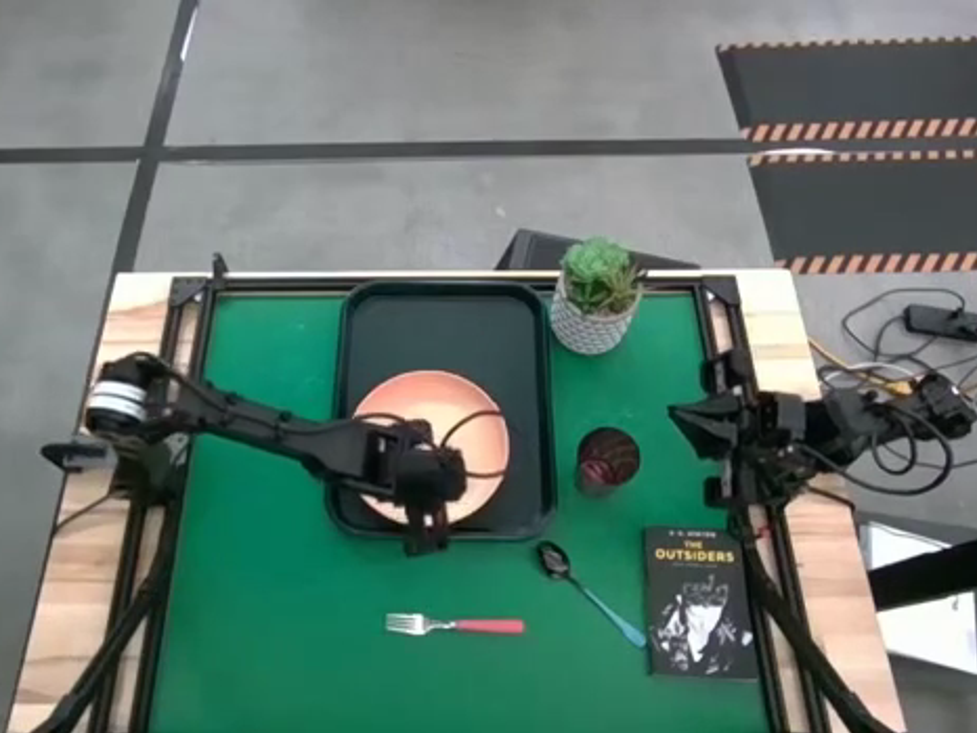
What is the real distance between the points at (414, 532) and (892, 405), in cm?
64.1
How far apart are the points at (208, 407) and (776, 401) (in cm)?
60.8
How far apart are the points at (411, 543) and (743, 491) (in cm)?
41.0
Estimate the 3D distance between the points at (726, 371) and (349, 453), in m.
0.47
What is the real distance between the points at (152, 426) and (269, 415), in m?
0.12
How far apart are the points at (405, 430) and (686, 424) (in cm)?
37.2
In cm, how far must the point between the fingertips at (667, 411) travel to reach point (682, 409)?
1.7
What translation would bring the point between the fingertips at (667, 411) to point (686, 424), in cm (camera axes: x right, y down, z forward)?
2.1, 1.4, -0.3
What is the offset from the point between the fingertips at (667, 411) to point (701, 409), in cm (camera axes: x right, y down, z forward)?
4.0, -0.2, 0.5
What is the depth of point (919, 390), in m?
0.87
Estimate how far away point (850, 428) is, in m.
0.73
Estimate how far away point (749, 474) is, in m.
0.74
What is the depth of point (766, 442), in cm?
75.2
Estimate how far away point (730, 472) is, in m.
0.76
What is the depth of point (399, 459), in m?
0.79
